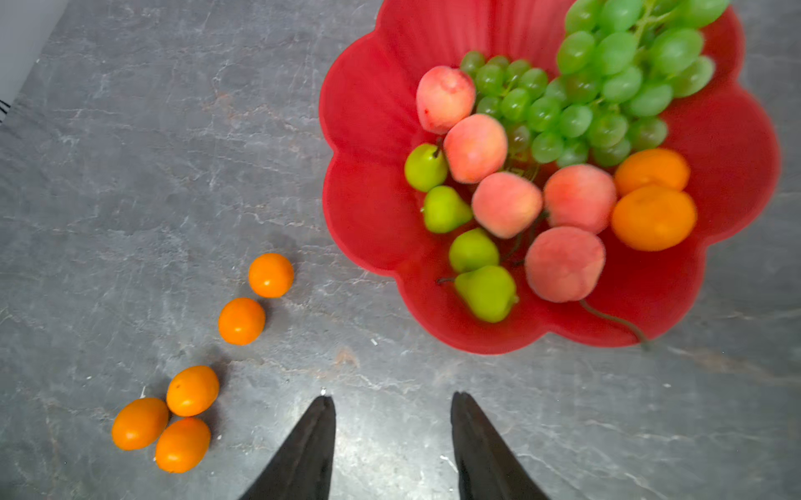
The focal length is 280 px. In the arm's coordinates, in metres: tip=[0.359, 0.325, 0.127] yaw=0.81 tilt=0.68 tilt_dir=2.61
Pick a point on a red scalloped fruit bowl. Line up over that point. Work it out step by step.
Red scalloped fruit bowl: at (372, 113)
Going straight down, the gripper lands at: (422, 355)
Offset right in the picture ≈ -0.033 m
Offset up in the picture ≈ 0.166 m
Picture right, in the arm's axes = (cos(yaw), sin(yaw)) = (cos(0.81), sin(0.81)) = (0.689, 0.724)
Picture up, in the arm's axes = (-sin(yaw), cos(yaw)) = (-0.724, 0.689)
Move = offset right × picture right + offset up × picture up = -0.033 × (0.689, 0.724) + 0.166 × (-0.724, 0.689) = (-0.143, 0.090) m
Target = tip + move = (0.359, 0.325) + (-0.143, 0.090) = (0.216, 0.415) m
Distance to move = √((-0.143)² + 0.090²) = 0.169 m
Lined up before the move (within 0.02 m)? 0.169 ≥ 0.02, so no
